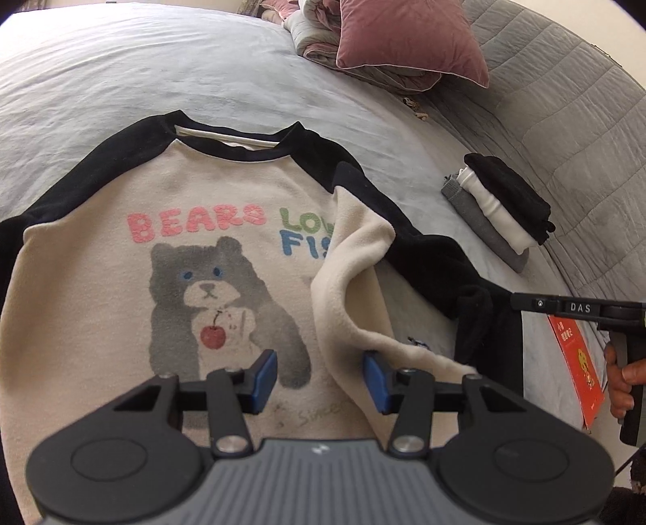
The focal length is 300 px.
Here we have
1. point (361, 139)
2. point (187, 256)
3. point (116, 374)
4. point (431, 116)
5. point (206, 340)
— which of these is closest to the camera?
point (116, 374)

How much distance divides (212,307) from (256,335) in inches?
1.26

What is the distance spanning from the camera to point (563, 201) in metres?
0.552

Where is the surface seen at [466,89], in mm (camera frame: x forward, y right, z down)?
(740, 471, -631)

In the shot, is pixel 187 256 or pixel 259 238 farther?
pixel 259 238

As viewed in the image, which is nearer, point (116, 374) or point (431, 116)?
point (116, 374)

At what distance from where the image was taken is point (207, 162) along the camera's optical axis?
245 millimetres

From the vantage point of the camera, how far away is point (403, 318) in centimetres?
24.7

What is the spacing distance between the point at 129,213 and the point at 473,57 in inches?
31.93

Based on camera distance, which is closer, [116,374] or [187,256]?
[116,374]

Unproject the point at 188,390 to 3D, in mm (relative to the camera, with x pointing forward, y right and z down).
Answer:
(86, -42, 34)

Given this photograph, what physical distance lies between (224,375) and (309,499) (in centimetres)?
6.0

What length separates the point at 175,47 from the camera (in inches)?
15.77

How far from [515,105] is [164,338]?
37.93 inches

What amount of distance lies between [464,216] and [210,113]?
1.328 feet

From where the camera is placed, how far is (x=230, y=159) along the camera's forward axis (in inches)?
10.15

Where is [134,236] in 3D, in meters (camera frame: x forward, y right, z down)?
(0.173, -0.125, -0.033)

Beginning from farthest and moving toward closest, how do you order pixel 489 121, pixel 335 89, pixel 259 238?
pixel 489 121, pixel 335 89, pixel 259 238

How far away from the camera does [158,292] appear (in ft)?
0.530

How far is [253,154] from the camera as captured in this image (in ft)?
0.901

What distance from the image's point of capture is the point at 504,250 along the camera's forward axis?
432 mm

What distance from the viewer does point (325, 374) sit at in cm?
18.2

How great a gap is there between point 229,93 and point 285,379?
1.273 feet
